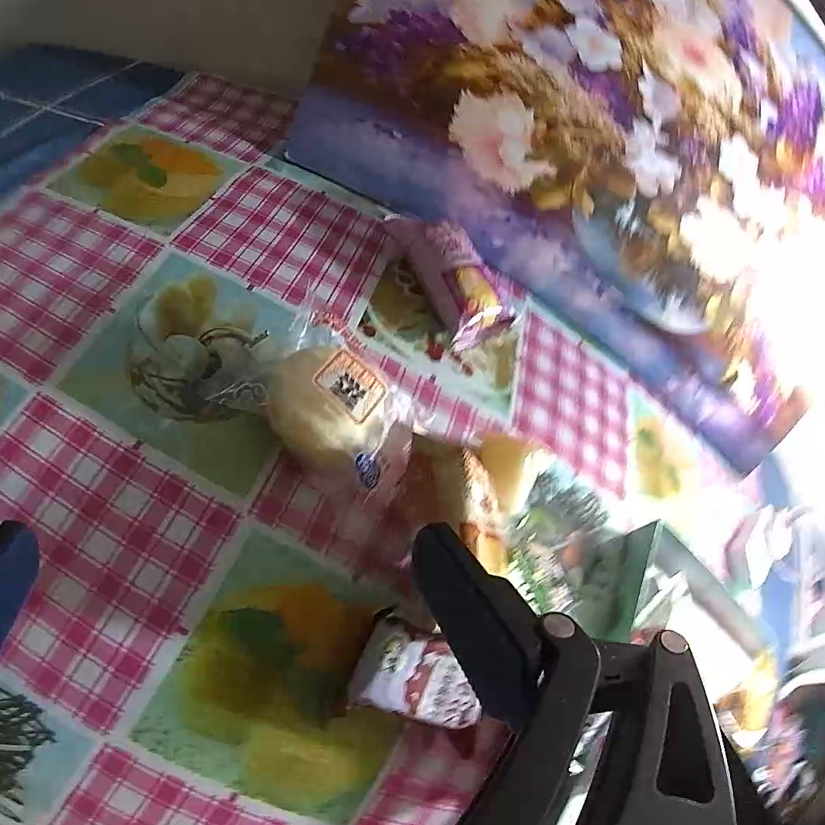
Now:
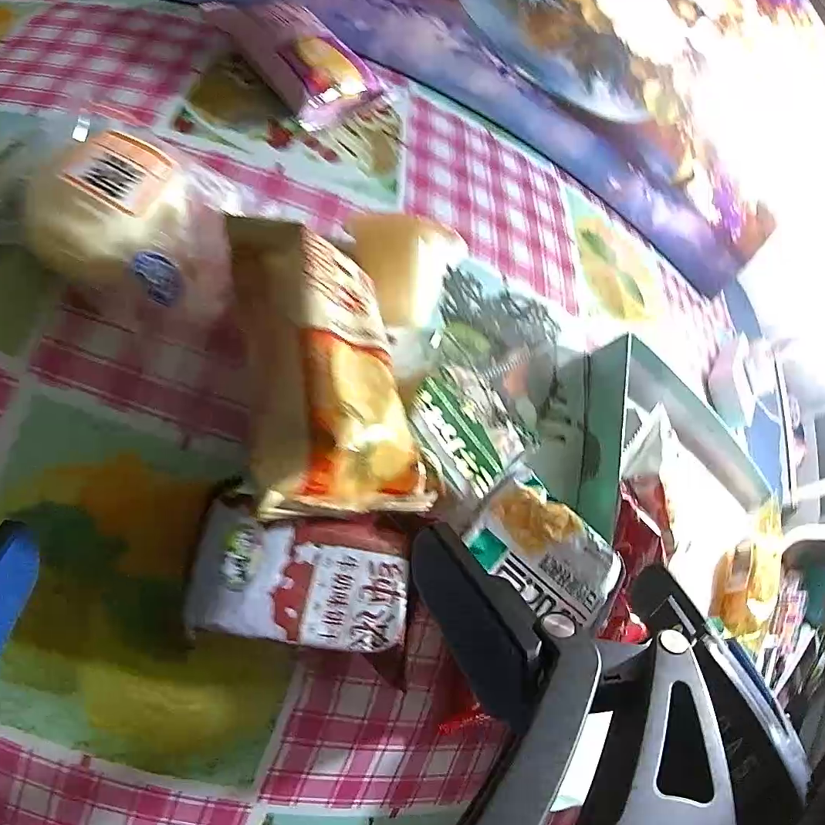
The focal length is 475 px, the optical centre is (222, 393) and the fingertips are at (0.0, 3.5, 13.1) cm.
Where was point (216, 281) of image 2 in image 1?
[396, 473]
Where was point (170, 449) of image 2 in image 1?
[346, 583]
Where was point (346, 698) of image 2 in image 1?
[426, 766]
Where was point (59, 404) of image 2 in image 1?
[271, 539]
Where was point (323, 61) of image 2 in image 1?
[475, 290]
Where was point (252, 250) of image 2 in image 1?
[426, 457]
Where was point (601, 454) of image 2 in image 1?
[623, 612]
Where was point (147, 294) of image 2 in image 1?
[359, 480]
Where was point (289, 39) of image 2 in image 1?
[452, 265]
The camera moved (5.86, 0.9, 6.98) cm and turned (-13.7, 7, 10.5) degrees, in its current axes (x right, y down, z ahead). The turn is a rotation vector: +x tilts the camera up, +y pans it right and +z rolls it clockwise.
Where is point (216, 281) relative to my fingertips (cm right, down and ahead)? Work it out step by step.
Match in image 1: (396, 473)
Lens distortion: too large to triangulate
Estimated depth ≈ 14.6 cm
Right of the camera = (x - centre x) × depth / focal length = (216 - 222) × 14.6 / 475 = -0.2 cm
Down from the camera = (y - centre y) × depth / focal length = (281 - 393) × 14.6 / 475 = -3.4 cm
Offset = (right, down, depth) - fingertips = (-0.2, -3.4, 14.6) - (0.0, 3.5, 13.1) = (-0.2, -6.9, 1.5) cm
Between the fingers? no
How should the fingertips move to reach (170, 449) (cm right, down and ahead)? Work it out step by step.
Match in image 1: (346, 583)
Lens distortion: too large to triangulate
Estimated depth ≈ 15.6 cm
Right of the camera = (x - centre x) × depth / focal length = (170 - 222) × 15.6 / 475 = -1.7 cm
Down from the camera = (y - centre y) × depth / focal length = (449 - 393) × 15.6 / 475 = 1.8 cm
Offset = (right, down, depth) - fingertips = (-1.7, 1.8, 15.6) - (0.0, 3.5, 13.1) = (-1.7, -1.7, 2.5) cm
Between the fingers? no
